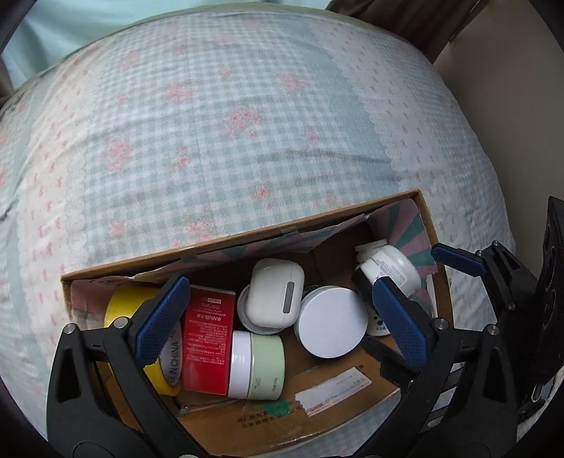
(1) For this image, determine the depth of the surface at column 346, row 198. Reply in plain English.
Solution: From the viewpoint of this photo, the surface at column 346, row 198 is 264mm away.
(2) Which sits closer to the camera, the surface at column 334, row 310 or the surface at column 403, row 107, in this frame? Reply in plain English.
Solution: Weighing the surface at column 334, row 310 against the surface at column 403, row 107 for camera distance, the nearer is the surface at column 334, row 310.
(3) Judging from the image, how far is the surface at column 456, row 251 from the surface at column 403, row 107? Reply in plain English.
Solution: The Euclidean distance from the surface at column 456, row 251 to the surface at column 403, row 107 measures 328mm.
